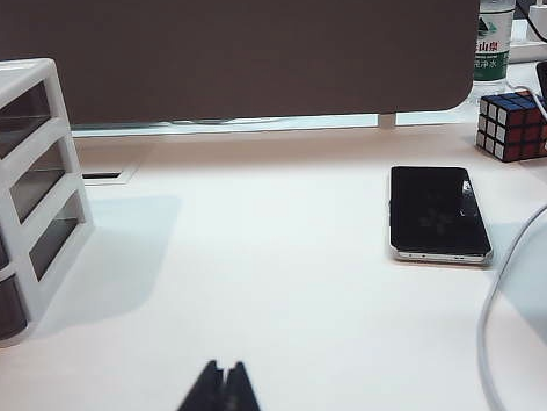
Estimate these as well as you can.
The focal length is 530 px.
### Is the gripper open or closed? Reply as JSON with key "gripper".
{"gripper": "closed"}

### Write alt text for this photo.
A white desk with a smartphone, a puzzle cube, a bottle and a small drawer unit, seen from above a black gripper.

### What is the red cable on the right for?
The cable is white; its use isn't clear.

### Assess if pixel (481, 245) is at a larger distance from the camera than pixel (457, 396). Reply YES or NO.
YES.

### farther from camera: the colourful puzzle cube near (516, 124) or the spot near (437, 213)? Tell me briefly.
the colourful puzzle cube

